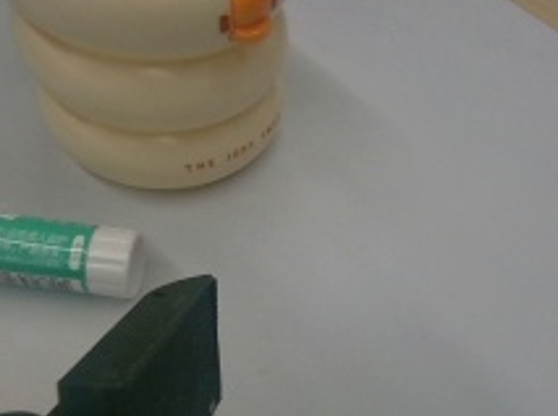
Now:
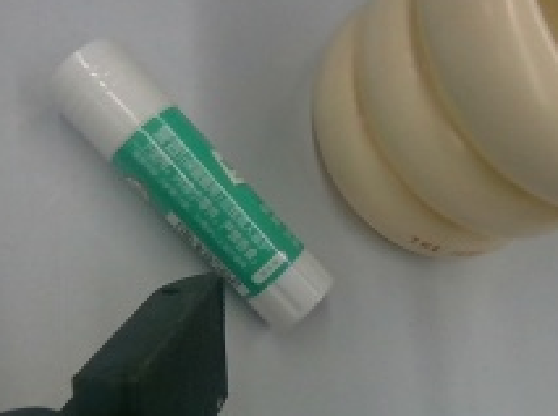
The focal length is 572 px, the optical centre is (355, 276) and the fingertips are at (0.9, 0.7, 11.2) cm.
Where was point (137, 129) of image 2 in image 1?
out of view
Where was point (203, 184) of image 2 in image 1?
out of view
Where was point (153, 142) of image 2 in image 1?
out of view
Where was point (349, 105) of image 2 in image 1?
[64, 116]
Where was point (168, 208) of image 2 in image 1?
out of view
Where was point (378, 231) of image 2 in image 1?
[165, 187]
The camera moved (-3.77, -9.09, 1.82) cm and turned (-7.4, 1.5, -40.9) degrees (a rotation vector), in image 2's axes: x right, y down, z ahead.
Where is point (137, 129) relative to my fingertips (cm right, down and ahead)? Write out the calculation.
Same point in image 1: out of view, so can't triangulate
Depth ≈ 15.6 cm
Right of the camera = (x - centre x) · depth / focal length = (137 - 355) · 15.6 / 572 = -5.9 cm
Down from the camera = (y - centre y) · depth / focal length = (129 - 276) · 15.6 / 572 = -4.0 cm
Offset = (right, down, depth) - fingertips = (-5.9, -4.0, 15.6) - (0.9, 0.7, 11.2) = (-6.8, -4.7, 4.4) cm
Between the fingers? no
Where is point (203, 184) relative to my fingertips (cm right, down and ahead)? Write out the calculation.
Same point in image 1: out of view, so can't triangulate
Depth ≈ 16.1 cm
Right of the camera = (x - centre x) · depth / focal length = (203 - 355) · 16.1 / 572 = -4.3 cm
Down from the camera = (y - centre y) · depth / focal length = (184 - 276) · 16.1 / 572 = -2.6 cm
Offset = (right, down, depth) - fingertips = (-4.3, -2.6, 16.1) - (0.9, 0.7, 11.2) = (-5.2, -3.3, 4.9) cm
Between the fingers? no
